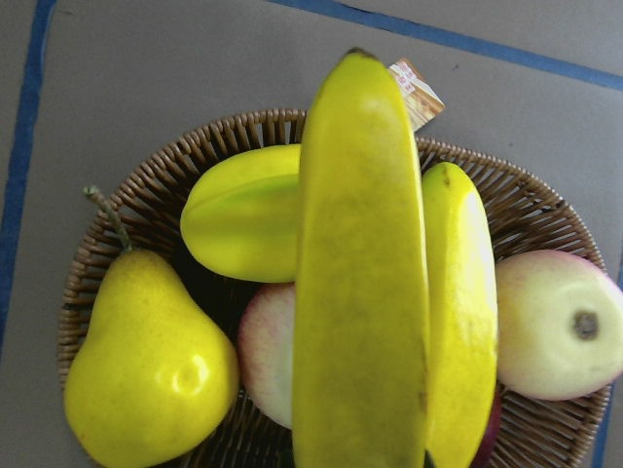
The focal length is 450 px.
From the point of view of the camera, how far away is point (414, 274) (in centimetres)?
12.6

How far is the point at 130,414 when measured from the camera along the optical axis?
0.570 feet

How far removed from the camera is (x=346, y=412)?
12.5cm

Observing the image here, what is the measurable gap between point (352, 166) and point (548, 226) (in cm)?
19.8

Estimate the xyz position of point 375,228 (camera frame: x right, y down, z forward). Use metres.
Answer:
(0.018, -0.001, 0.126)

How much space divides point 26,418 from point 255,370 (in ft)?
0.470

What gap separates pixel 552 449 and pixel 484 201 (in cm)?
16.0

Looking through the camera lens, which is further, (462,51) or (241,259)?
(462,51)

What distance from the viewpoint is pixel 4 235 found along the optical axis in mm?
239

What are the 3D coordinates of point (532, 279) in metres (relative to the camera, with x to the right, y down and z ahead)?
(0.115, 0.024, 0.236)

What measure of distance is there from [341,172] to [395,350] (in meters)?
0.052

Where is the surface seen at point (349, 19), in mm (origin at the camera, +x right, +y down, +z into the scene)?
(23, -132, 279)

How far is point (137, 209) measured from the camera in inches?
8.59

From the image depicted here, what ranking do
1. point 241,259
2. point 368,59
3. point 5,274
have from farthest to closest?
point 5,274
point 241,259
point 368,59

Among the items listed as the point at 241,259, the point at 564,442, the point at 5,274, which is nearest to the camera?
the point at 241,259

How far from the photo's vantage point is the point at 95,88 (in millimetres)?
247

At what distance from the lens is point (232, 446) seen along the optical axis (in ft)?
0.834

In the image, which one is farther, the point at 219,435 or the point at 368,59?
the point at 219,435

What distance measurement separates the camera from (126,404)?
17.4 cm

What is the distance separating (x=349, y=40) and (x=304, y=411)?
228 mm

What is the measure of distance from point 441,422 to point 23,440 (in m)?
0.221

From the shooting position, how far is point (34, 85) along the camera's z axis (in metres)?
0.241

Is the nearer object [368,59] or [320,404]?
[320,404]
